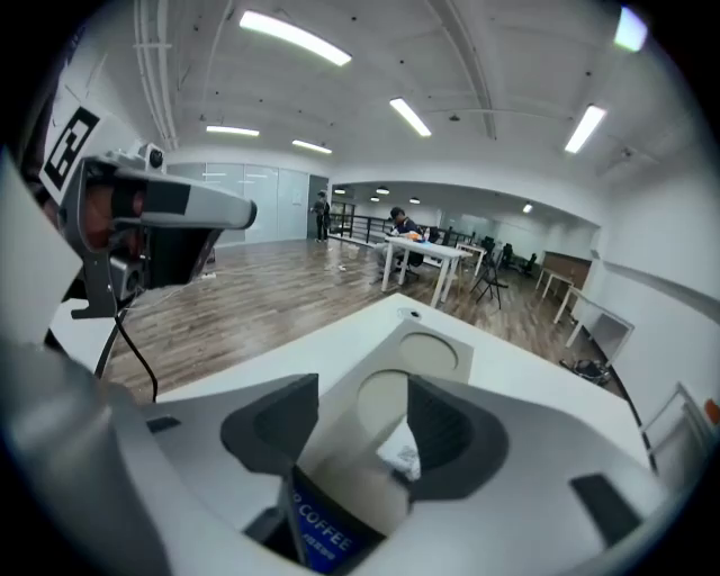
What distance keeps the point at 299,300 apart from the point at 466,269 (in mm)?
4590

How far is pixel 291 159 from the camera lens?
14.049 ft

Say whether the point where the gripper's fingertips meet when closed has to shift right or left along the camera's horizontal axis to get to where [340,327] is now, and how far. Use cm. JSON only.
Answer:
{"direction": "left", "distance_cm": 3.7}

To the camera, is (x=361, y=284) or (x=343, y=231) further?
(x=343, y=231)

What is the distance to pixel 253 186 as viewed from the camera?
388.7 cm

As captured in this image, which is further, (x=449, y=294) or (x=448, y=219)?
(x=448, y=219)

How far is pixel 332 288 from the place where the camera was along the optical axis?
7.577ft

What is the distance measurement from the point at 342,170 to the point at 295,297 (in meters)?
5.497

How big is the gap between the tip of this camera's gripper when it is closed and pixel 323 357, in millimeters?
173

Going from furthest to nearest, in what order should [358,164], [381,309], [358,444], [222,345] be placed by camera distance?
1. [358,164]
2. [222,345]
3. [381,309]
4. [358,444]

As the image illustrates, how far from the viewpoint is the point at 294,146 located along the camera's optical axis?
4132 millimetres

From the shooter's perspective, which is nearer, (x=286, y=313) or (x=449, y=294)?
(x=286, y=313)

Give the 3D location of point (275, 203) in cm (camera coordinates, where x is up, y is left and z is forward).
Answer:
(268.3, 264.2, 449.6)

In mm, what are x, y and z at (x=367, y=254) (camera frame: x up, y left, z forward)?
(948, -139, 4359)

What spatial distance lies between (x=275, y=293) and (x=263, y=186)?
4126 millimetres

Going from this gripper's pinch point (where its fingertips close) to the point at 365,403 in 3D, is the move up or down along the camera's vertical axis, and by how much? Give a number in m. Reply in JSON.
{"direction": "down", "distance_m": 0.044}

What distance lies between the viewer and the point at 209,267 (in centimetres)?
245.8

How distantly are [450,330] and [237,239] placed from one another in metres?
5.510

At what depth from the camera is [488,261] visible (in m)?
2.432

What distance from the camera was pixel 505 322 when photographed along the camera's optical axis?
6.433 ft

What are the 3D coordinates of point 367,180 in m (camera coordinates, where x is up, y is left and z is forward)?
(3.513, -0.169, 4.828)

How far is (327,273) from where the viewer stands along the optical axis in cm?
280.6

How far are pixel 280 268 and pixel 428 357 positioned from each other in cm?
303.7

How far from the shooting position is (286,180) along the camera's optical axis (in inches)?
175.80

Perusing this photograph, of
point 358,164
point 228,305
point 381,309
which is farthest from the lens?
point 358,164

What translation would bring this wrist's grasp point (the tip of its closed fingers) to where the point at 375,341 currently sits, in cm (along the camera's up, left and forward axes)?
(-4.3, -3.2, 20.8)

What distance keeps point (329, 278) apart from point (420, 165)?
12.519 ft
